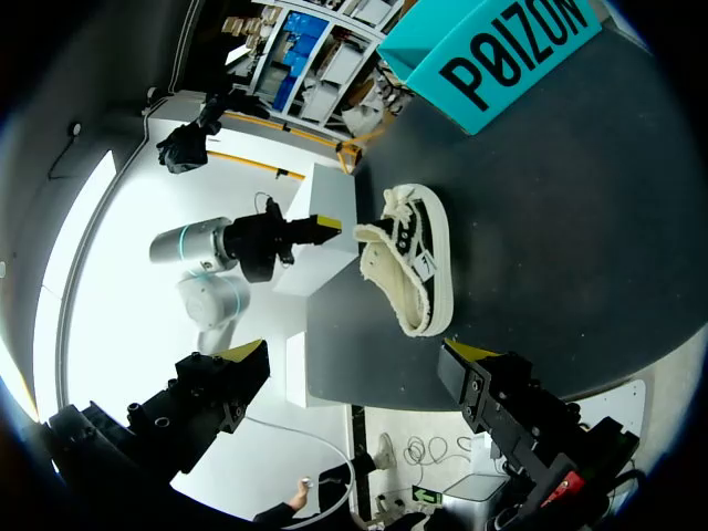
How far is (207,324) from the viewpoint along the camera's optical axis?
0.346 m

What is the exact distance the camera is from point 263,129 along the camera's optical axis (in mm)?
1945

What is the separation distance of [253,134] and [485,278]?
7.823ft

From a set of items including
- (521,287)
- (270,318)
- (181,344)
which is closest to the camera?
(521,287)

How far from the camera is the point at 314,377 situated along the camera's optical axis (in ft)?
2.299

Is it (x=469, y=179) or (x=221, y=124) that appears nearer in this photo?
(x=469, y=179)

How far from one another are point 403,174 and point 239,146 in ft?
7.260

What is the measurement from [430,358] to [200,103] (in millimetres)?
3043

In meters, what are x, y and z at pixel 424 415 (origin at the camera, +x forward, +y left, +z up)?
(1.128, -0.407, -0.905)

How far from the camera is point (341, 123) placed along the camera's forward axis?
244.6 centimetres

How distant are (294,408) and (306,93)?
105.43 inches

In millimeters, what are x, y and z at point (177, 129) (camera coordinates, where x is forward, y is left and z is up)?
(1068, 1236, 923)

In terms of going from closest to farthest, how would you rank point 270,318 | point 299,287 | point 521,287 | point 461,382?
point 461,382 → point 521,287 → point 299,287 → point 270,318

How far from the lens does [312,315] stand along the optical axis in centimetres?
80.5

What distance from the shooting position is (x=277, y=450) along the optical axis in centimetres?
117.6

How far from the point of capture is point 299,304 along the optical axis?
1752 millimetres

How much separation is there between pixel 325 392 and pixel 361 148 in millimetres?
2347

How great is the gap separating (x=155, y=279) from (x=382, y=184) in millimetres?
1685

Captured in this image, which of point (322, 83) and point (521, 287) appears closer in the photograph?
point (521, 287)

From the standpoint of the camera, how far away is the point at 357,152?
2279mm

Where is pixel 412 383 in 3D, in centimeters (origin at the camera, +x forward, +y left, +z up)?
(34.3, -9.4, -20.0)

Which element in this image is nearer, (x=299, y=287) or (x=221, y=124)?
(x=299, y=287)

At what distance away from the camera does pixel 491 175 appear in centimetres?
28.2
